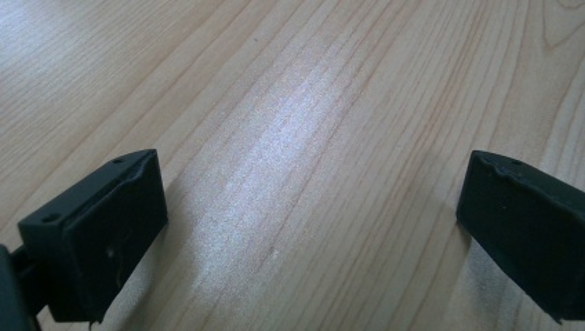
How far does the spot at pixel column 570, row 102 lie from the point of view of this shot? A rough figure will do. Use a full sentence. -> Along the camera's viewing axis, the spot at pixel column 570, row 102 is 5 inches out.
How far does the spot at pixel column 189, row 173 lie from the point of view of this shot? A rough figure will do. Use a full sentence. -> Along the camera's viewing axis, the spot at pixel column 189, row 173 is 4 inches out.
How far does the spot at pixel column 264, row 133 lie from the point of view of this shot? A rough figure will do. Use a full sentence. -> Along the camera's viewing axis, the spot at pixel column 264, row 133 is 4 inches out.
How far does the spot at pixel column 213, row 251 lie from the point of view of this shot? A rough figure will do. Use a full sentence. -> Along the camera's viewing axis, the spot at pixel column 213, row 251 is 4 inches out.
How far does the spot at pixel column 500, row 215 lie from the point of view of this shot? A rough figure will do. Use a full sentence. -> Along the camera's viewing axis, the spot at pixel column 500, row 215 is 3 inches out.
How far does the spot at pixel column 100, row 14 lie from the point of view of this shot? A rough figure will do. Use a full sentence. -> Along the camera's viewing axis, the spot at pixel column 100, row 14 is 5 inches out.
